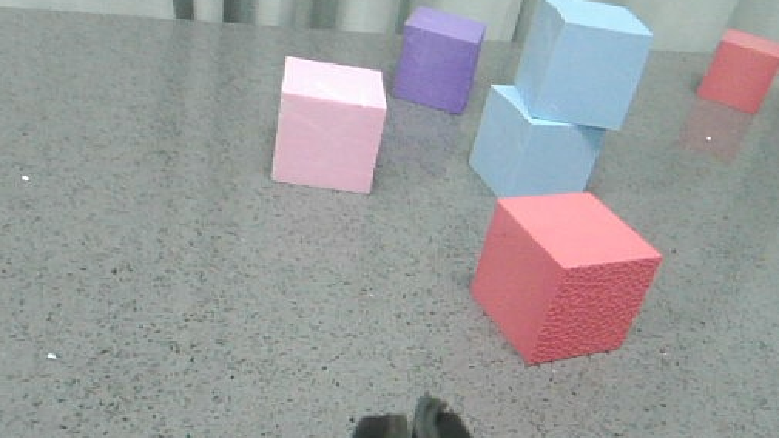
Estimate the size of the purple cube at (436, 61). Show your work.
Physical size ≈ 7.4 cm
Edge pixels: (426, 104), (448, 14)
Size in pixels = sqrt((448 - 426)^2 + (104 - 14)^2) = 93 px
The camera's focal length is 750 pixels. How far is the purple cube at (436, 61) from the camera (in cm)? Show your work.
Distance from the camera = focal length * physical size / size in pixels = 750 * 7.4 / 93 = 59.7 cm
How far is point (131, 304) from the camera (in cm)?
35.3
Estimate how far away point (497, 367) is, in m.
0.37
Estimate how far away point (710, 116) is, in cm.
74.0
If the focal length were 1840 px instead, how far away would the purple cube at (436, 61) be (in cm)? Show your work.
Distance from the camera = focal length * physical size / size in pixels = 1840 * 7.4 / 93 = 146.4 cm
